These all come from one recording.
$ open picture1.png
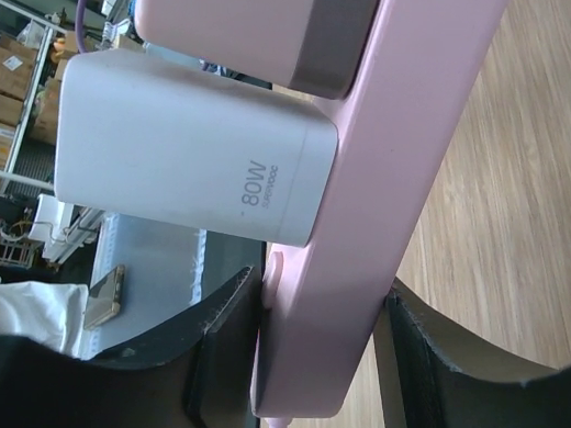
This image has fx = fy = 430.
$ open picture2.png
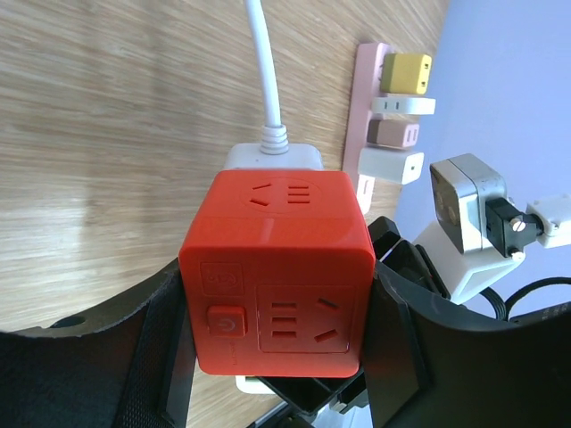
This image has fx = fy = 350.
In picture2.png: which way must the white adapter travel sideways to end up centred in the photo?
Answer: left
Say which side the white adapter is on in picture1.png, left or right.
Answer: left
